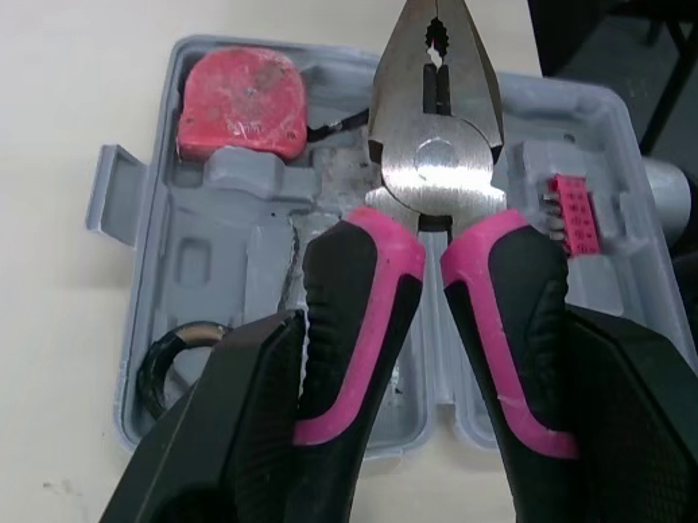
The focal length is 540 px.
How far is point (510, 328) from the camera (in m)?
0.089
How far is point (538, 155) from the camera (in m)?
0.277
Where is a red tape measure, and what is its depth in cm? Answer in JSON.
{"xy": [236, 99], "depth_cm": 25.5}
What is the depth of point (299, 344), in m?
0.095
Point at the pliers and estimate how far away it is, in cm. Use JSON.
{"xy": [429, 185], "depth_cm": 10.5}
